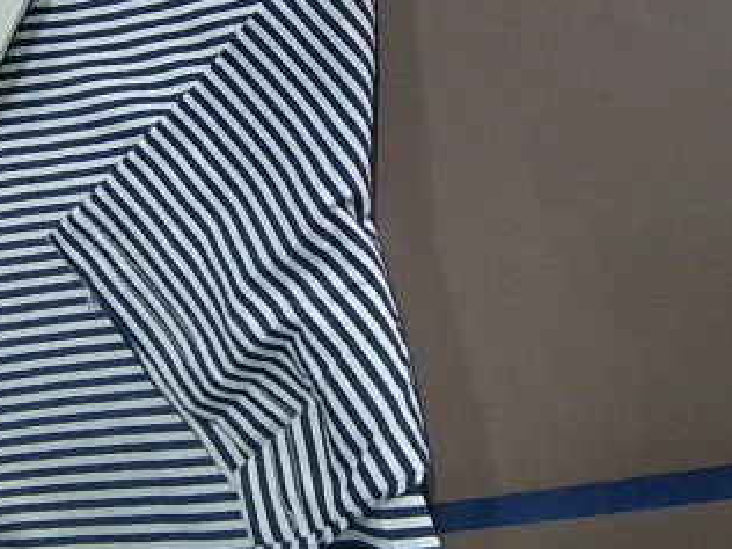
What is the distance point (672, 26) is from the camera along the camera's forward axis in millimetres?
335

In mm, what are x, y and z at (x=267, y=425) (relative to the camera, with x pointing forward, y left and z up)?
(377, 34, -51)

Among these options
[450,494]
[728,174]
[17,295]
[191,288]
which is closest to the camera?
[728,174]

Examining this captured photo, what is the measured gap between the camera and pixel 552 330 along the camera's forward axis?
1.129 feet

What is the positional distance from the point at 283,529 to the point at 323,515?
0.052ft

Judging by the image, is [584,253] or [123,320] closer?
[584,253]

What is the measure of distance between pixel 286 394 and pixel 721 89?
0.576ft

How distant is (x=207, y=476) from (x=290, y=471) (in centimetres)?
3.8

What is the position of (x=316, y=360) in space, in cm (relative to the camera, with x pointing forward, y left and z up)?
(35.7, 1.6, -2.8)

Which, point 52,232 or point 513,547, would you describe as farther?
point 52,232

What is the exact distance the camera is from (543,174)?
1.144ft

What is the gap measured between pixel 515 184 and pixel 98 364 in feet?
0.558

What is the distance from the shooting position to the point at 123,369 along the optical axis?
0.402 metres

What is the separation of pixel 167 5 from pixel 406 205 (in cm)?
12.6

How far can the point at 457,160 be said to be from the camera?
0.362 m

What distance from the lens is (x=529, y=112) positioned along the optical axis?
0.352m

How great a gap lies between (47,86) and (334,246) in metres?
0.148

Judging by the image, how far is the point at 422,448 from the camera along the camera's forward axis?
1.144 feet

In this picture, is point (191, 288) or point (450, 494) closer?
point (450, 494)

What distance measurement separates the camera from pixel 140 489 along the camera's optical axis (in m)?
0.395

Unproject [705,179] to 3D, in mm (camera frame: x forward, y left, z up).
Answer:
(328, -106, 29)

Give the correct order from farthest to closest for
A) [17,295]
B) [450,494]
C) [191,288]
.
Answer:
1. [17,295]
2. [191,288]
3. [450,494]

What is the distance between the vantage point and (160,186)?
0.400m
